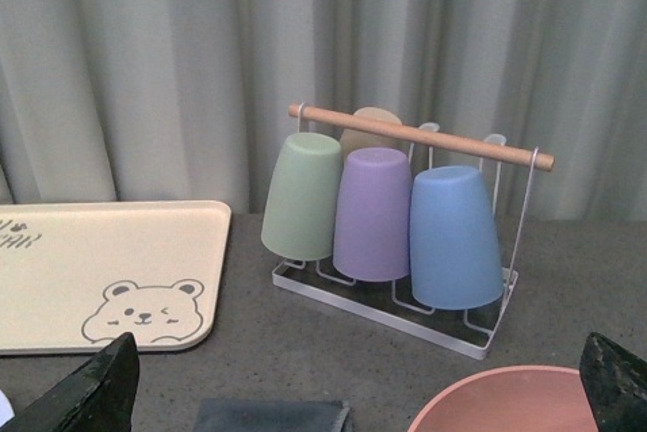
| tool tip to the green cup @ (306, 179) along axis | 365mm |
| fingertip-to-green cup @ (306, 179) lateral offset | 8mm left |
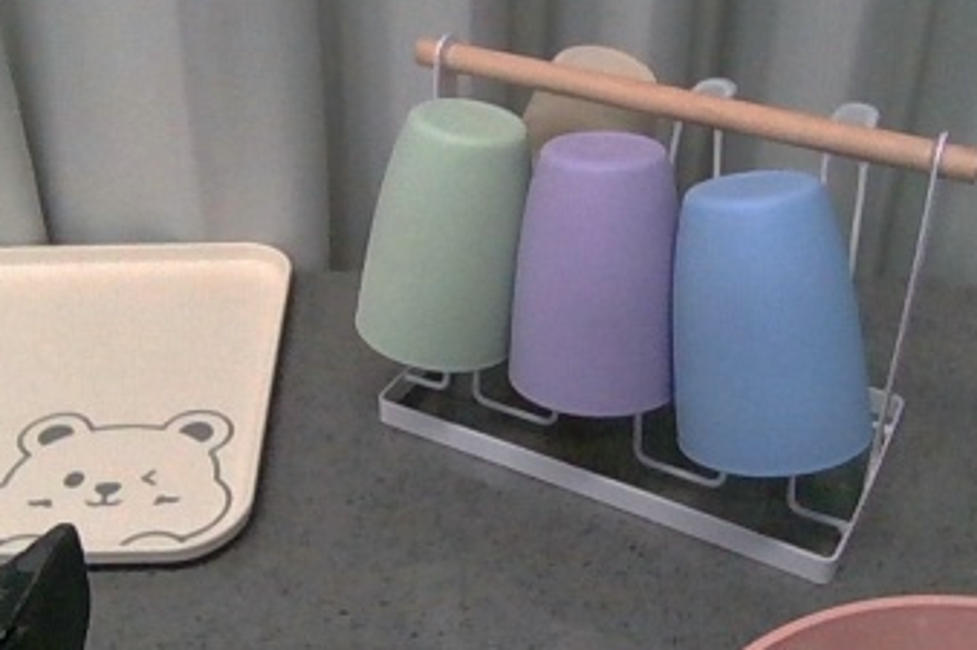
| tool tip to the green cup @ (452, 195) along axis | 367mm |
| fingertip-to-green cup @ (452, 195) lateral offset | 6mm left |
